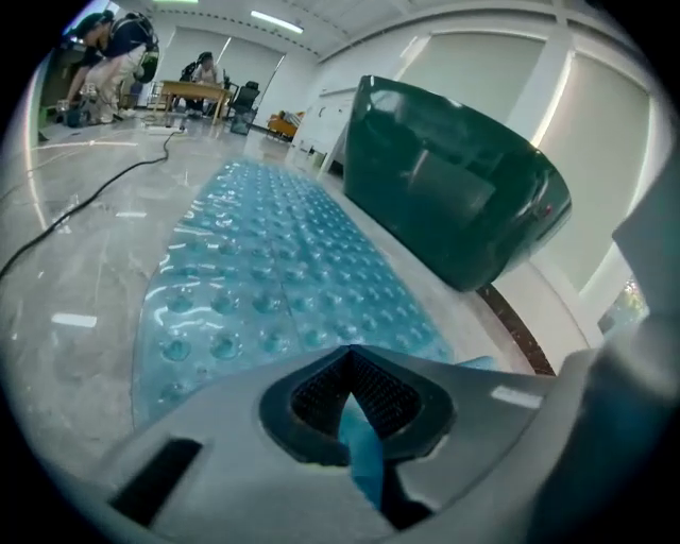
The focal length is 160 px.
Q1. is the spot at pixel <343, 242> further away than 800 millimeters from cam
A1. no

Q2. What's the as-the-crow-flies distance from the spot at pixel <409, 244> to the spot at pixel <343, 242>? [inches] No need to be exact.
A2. 14 inches

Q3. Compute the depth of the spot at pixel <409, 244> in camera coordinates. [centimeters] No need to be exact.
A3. 60 centimeters

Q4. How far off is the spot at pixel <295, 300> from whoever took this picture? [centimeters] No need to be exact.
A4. 18 centimeters

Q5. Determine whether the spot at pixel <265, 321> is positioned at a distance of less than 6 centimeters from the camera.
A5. no

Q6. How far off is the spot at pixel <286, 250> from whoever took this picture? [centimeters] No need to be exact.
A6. 24 centimeters

